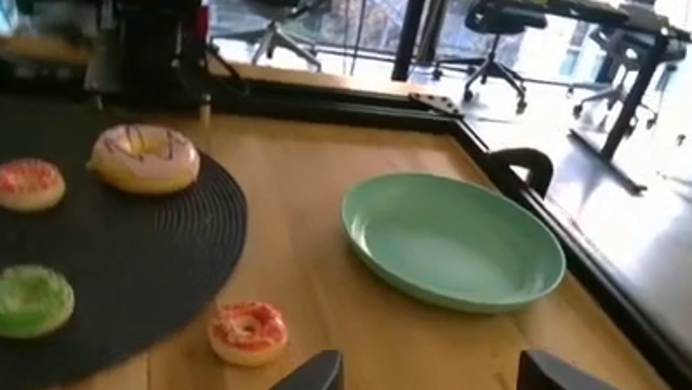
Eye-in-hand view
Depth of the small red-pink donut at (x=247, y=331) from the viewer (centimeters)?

35.1 cm

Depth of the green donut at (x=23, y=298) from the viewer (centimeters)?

32.1 cm

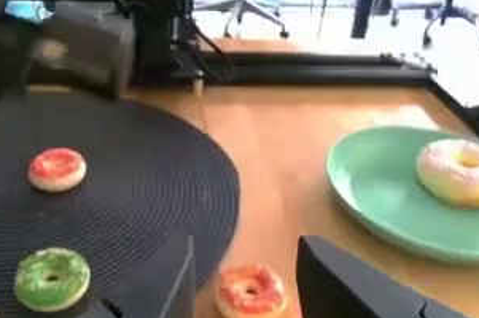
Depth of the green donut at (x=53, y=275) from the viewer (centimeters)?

34.8 cm

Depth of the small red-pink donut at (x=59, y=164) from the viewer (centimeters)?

45.8 cm

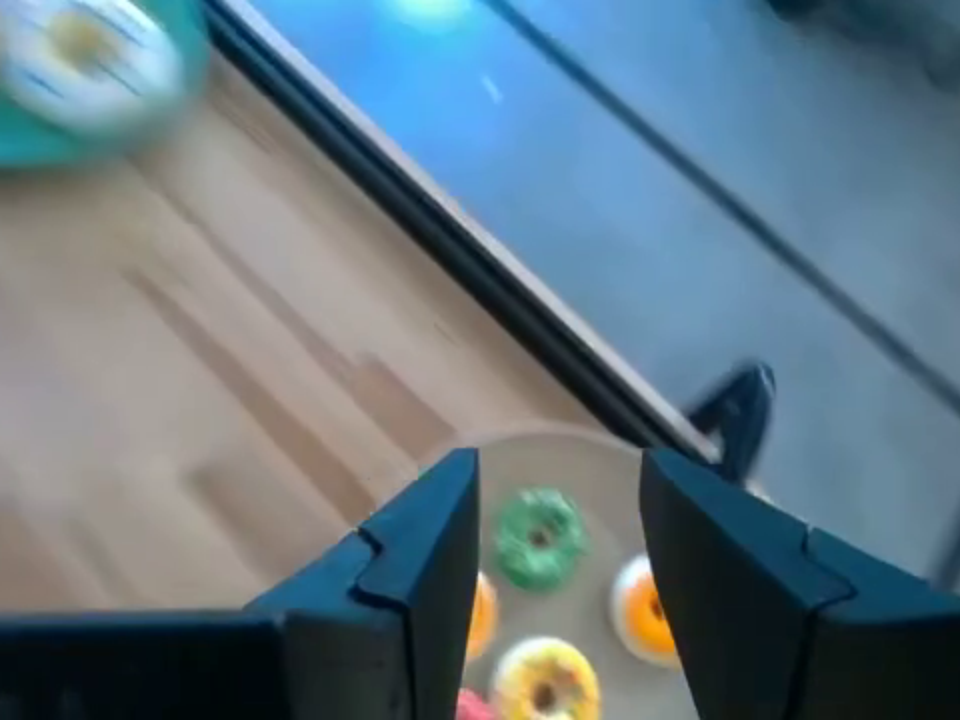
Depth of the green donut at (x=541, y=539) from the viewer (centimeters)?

31.9 cm

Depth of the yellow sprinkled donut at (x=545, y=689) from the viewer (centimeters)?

29.1 cm

